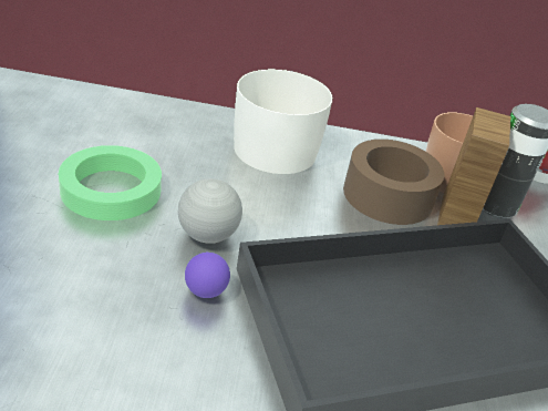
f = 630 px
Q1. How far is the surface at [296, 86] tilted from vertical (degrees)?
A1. 1

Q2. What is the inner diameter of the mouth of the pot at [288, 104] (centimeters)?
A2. 11.6

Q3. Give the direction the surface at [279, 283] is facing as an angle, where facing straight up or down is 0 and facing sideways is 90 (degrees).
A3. 0

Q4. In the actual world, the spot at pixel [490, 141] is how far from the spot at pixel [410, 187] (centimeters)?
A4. 10.2

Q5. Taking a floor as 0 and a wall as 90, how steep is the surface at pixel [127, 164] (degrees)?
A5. 90

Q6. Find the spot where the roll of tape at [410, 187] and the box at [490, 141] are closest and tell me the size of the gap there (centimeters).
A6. 0.9

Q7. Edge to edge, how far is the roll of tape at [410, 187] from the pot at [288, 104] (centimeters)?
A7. 4.5

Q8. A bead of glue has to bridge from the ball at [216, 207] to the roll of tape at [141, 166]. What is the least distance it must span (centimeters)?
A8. 4.2

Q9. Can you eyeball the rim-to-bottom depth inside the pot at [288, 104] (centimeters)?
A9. 8.0

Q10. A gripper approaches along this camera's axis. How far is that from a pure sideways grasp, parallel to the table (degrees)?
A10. 36

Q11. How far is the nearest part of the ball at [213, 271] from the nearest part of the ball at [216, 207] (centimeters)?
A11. 2.9

